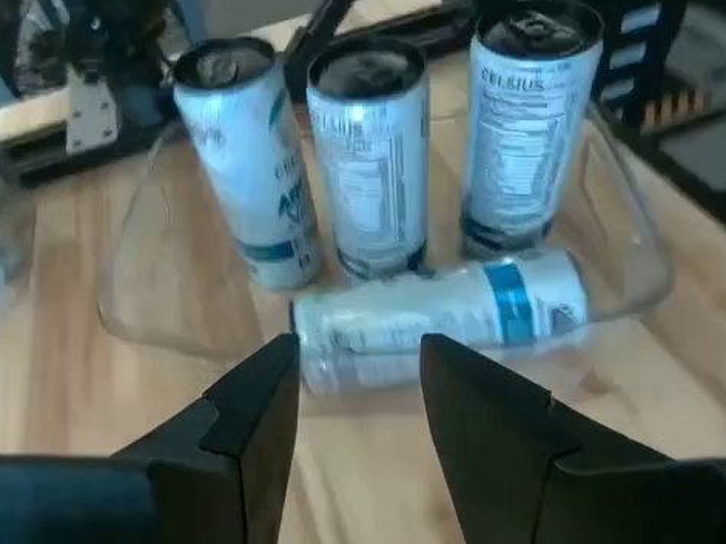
(1) Should the TCP slide left or right to align with the soda can near (537, 48)?
Solution: Right.
(2) Along the gripper's axis, how far is the soda can near (537, 48) ahead of the jaws? No need to be exact.
Solution: 14 cm.
